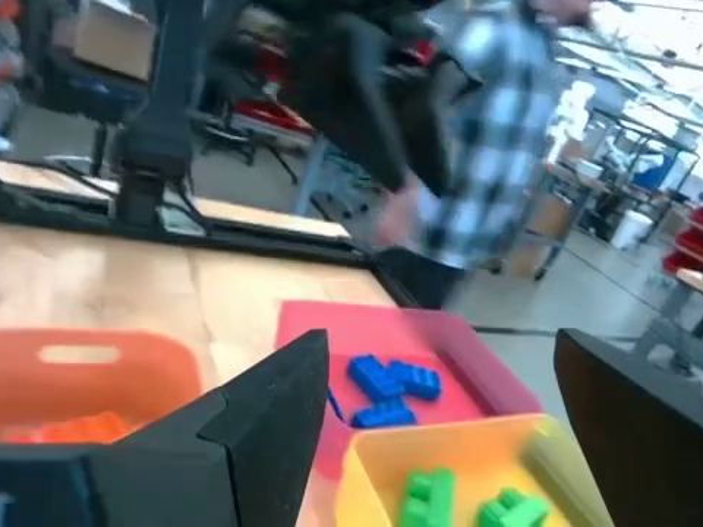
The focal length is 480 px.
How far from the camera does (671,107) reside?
461.4cm

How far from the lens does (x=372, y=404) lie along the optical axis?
1.638 feet

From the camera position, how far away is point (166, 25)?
0.536 meters

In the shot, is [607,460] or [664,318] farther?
[664,318]

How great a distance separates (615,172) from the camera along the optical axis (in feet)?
16.289

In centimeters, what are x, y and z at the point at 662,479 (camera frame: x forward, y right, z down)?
(6.5, 4.6, 3.2)

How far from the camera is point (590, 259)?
505.7 cm

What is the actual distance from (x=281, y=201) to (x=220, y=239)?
2843 mm

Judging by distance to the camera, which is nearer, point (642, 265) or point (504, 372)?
point (504, 372)

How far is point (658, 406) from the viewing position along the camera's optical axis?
6.6cm

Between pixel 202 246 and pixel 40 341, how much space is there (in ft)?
1.144

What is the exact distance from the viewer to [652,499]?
6.8 centimetres

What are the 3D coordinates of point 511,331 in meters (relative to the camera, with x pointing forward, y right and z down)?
(2.891, 1.008, 0.427)

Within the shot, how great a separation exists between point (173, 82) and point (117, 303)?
25.8cm

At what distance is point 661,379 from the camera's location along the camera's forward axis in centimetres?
7.2

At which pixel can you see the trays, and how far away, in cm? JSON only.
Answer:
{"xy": [441, 352], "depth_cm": 61.9}

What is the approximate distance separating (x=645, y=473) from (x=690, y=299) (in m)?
2.796

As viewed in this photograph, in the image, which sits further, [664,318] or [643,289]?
[643,289]
